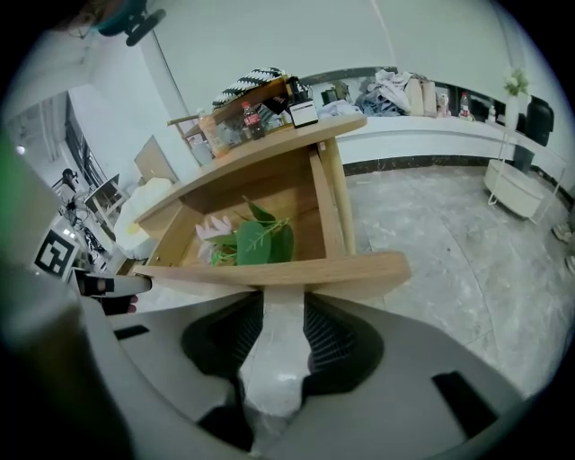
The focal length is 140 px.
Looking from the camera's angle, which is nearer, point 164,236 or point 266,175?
point 164,236

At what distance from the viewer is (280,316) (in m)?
0.418

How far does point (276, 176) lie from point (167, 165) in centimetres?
146.4

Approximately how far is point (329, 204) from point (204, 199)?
1.226ft

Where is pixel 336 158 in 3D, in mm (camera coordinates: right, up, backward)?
(103, 141, -251)

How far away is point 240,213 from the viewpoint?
0.965 ft

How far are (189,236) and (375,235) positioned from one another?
0.665 m

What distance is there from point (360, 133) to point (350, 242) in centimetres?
78.8

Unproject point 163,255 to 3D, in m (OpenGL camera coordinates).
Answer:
(-0.258, -0.060, -0.228)

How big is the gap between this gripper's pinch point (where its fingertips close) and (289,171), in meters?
0.309

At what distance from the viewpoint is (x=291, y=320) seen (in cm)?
39.8

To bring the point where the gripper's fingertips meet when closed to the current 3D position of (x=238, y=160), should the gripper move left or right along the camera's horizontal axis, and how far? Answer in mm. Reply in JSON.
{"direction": "left", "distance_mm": 71}

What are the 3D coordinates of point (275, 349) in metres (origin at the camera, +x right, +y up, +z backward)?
(-0.033, -0.388, -0.343)

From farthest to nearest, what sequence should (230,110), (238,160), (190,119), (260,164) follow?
(190,119) > (230,110) > (260,164) > (238,160)

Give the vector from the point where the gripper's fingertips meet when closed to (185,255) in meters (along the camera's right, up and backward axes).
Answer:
(-0.224, -0.012, -0.163)

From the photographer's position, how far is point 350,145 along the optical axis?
796 mm

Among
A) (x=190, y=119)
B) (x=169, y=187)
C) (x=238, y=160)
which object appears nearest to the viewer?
(x=238, y=160)

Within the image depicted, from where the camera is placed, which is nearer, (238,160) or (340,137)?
(238,160)

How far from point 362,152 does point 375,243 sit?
2.264ft

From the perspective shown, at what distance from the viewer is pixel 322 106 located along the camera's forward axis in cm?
86.7

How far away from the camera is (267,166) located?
0.338m

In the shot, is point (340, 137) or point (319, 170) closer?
point (319, 170)

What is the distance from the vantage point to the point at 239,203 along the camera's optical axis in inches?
12.66

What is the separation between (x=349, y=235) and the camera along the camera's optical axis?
0.385 metres

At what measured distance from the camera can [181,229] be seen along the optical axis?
0.280 meters

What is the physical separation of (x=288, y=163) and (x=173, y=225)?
1.042 feet
